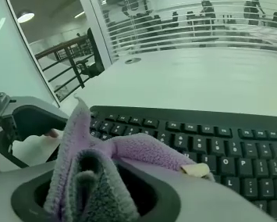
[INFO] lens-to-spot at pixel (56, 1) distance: 1.71 m
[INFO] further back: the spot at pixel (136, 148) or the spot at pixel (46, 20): the spot at pixel (46, 20)
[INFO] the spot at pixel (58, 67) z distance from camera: 1.68 m
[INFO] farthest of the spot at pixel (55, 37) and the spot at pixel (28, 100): the spot at pixel (55, 37)
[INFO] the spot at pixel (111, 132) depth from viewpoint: 0.15 m
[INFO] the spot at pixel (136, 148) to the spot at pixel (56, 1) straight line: 3.68 m
